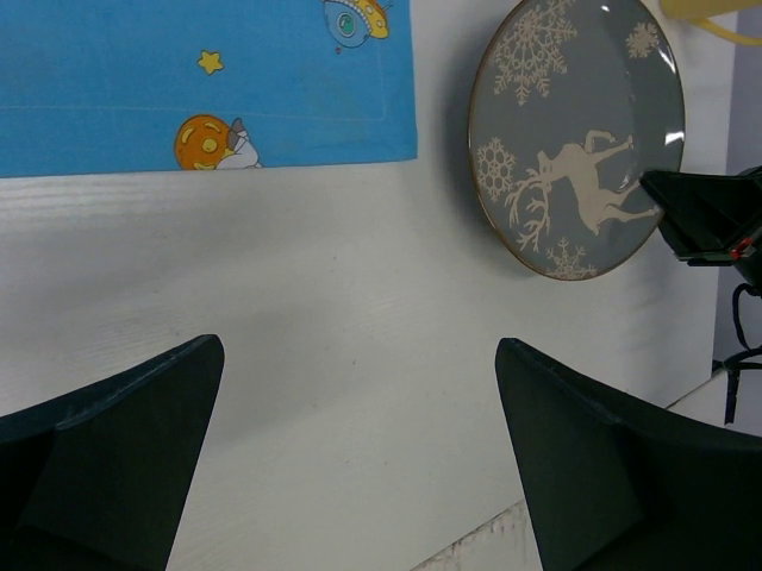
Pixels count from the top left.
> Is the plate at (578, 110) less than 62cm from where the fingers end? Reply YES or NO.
YES
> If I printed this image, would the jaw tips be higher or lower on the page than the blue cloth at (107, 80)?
In the image, the jaw tips appear lower than the blue cloth at (107, 80).
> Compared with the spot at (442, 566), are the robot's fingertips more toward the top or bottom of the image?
The robot's fingertips are closer to the top edge than the spot at (442, 566).
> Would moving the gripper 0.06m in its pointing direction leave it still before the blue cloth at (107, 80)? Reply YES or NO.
YES
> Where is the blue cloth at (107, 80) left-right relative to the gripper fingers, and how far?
It's 12.3cm to the left.
